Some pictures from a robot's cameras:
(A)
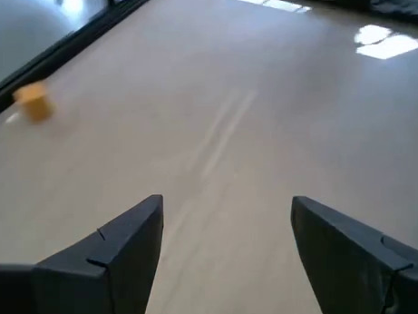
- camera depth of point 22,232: 27.7 cm
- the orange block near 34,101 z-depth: 34.3 cm
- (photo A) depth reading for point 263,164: 34.1 cm
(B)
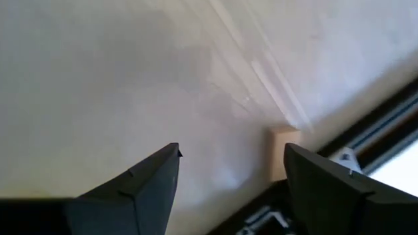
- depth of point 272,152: 24.8 cm
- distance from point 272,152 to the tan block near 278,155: 0.8 cm
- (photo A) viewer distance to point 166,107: 39.1 cm
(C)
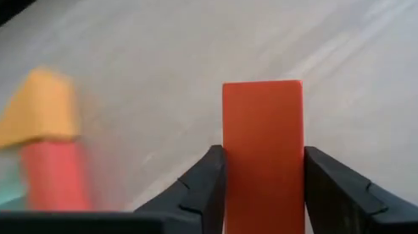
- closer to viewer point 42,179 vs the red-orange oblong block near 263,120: The red-orange oblong block near 263,120
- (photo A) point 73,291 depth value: 4.5 cm
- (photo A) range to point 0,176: 31.4 cm
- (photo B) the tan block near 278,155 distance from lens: 24.4 cm
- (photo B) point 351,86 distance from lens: 24.7 cm
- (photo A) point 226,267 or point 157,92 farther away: Point 157,92
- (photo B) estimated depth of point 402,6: 22.5 cm
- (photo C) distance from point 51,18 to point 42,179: 12.3 cm
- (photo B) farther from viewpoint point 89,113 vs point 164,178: Point 89,113
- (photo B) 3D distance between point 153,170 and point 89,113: 14.7 cm
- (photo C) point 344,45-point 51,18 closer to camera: Point 344,45
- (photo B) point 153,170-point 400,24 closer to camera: Point 153,170
